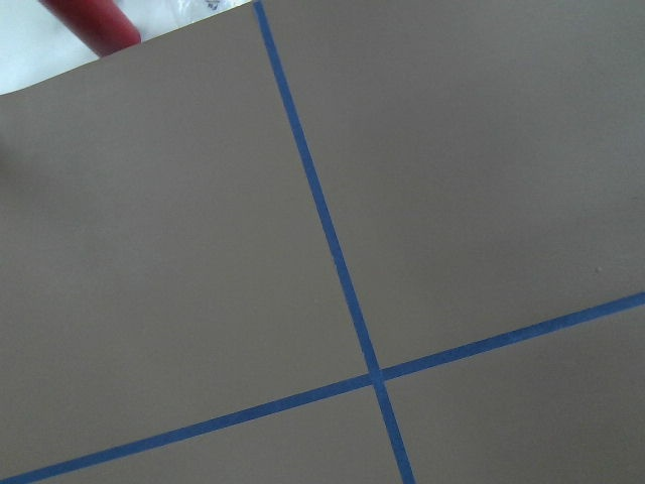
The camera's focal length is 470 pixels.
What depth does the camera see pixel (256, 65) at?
19 inches
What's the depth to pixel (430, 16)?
18 inches
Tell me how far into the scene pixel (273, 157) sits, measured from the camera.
18 inches
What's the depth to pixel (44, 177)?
19 inches
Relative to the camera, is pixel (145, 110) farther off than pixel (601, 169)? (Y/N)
Y
